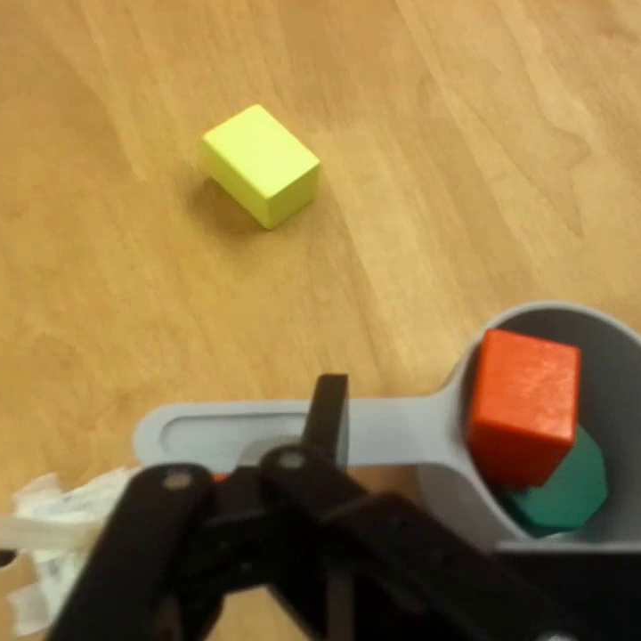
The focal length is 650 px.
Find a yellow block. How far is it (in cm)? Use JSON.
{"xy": [263, 166], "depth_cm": 23.9}
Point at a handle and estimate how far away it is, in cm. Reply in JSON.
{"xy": [215, 434], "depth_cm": 16.8}
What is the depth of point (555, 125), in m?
0.34
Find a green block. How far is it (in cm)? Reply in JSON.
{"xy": [551, 508], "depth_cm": 20.1}
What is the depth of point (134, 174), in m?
0.25
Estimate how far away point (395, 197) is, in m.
0.29
